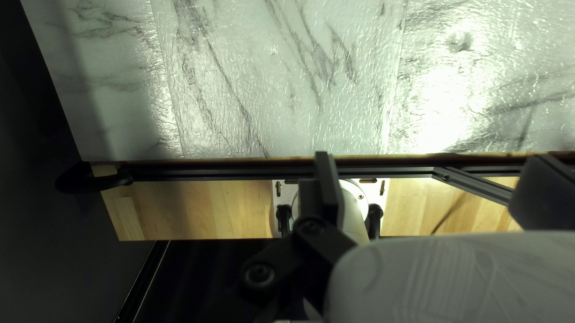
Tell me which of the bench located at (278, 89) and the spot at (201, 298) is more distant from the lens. The spot at (201, 298) is farther.
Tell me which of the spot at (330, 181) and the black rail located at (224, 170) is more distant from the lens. The black rail located at (224, 170) is farther.
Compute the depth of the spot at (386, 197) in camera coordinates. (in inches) It's roughly 21.1 inches from the lens.
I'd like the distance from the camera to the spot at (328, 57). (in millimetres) The depth is 423 millimetres.
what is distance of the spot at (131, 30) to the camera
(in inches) Estimated at 16.0 inches.
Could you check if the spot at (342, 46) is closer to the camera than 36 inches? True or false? True
